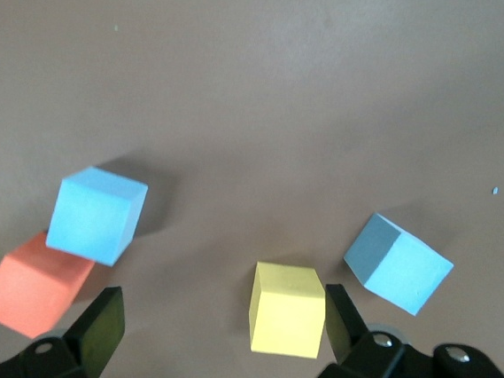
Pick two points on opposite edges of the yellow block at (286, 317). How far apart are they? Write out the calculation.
Physical size ≈ 8.2 cm
Opposite edges: (282, 354), (293, 266)
Size in pixels = √((293 - 282)² + (354 - 266)²) = 89 px
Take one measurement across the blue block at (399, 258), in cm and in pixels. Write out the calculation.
Physical size ≈ 6.3 cm
Opposite edges: (375, 294), (415, 236)
Size in pixels = √((415 - 375)² + (294 - 236)²) = 70 px
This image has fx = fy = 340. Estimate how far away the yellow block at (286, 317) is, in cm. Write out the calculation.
Distance = focal length · physical size / size in pixels = 340 · 8.2 / 89 = 31.3 cm
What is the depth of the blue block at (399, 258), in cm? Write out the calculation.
Distance = focal length · physical size / size in pixels = 340 · 6.3 / 70 = 30.6 cm
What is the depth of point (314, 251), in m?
0.360
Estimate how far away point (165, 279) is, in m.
0.360
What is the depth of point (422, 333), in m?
0.382
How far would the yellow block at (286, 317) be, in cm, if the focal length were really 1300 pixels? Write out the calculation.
Distance = focal length · physical size / size in pixels = 1300 · 8.2 / 89 = 119.8 cm
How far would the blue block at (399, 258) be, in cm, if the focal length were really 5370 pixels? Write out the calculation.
Distance = focal length · physical size / size in pixels = 5370 · 6.3 / 70 = 483.3 cm
